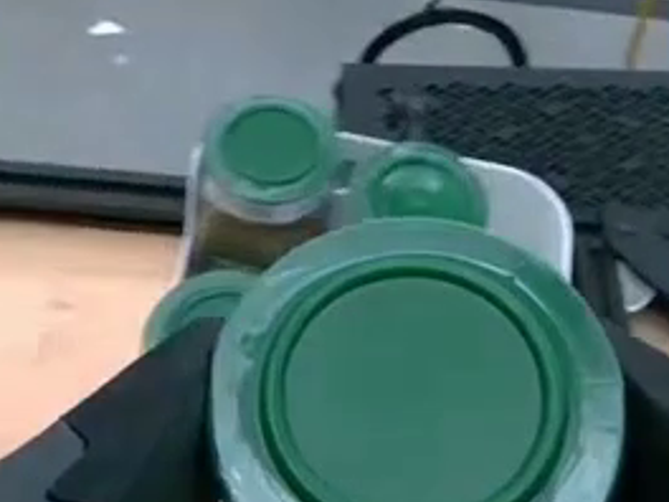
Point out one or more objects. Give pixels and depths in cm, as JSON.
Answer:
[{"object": "white tray", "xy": [538, 219], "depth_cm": 32.2}, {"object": "green-lidded jar", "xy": [416, 394], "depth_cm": 8.6}]

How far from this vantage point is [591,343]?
0.087 meters

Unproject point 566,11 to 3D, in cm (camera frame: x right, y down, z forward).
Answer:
(49.6, -51.3, 173.8)

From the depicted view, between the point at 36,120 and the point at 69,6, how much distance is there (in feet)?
0.935

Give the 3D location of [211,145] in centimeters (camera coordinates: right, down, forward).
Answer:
(-3.9, -3.4, 26.0)

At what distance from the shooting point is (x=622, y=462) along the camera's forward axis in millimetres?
84

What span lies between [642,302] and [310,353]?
0.307m

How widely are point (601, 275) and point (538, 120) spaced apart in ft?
1.516

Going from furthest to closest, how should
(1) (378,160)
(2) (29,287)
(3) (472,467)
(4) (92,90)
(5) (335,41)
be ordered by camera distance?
1. (5) (335,41)
2. (4) (92,90)
3. (2) (29,287)
4. (1) (378,160)
5. (3) (472,467)

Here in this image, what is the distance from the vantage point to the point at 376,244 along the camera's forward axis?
0.094 metres

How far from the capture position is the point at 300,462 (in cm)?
8.2

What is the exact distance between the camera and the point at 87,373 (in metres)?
0.334

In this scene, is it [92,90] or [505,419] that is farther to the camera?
[92,90]

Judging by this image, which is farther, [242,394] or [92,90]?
[92,90]

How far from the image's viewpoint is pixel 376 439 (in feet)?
0.275

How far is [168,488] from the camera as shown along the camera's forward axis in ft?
0.229

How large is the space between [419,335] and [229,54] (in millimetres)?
1526

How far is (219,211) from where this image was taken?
267mm
